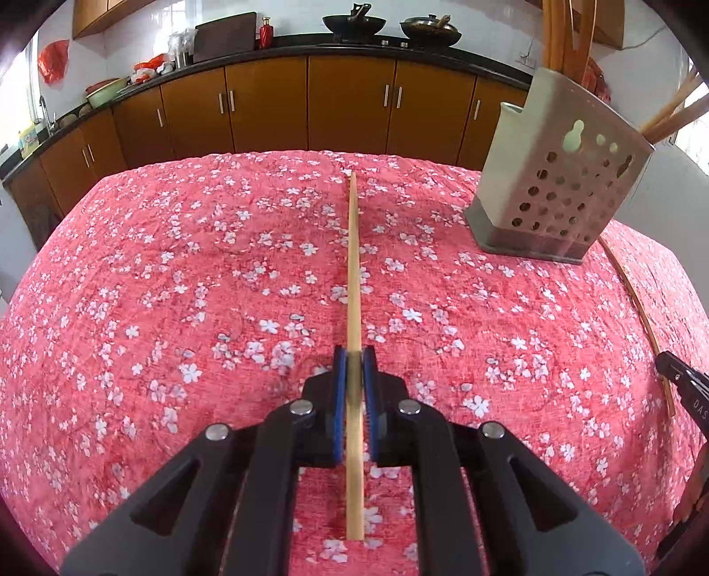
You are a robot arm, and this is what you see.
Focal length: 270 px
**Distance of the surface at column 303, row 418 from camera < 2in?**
no

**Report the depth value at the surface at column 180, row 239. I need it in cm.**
18.0cm

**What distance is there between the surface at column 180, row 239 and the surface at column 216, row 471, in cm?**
18.7cm

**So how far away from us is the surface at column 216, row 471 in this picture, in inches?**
1.8in

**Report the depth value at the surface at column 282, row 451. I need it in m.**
0.055m

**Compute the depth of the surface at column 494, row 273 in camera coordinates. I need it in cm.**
17.7cm

